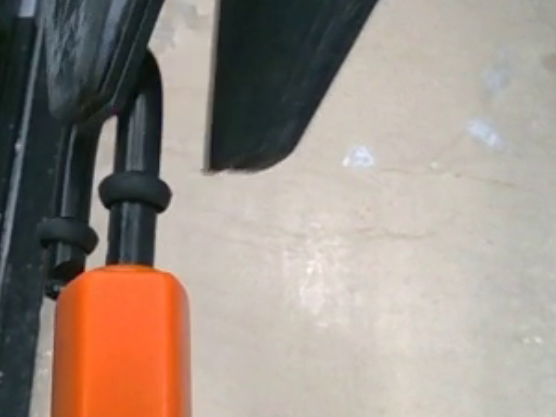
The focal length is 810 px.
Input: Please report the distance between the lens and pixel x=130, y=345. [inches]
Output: 4.1 inches.
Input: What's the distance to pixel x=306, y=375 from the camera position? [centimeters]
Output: 42.4 centimeters.
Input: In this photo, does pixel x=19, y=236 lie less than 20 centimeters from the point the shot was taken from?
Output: No.
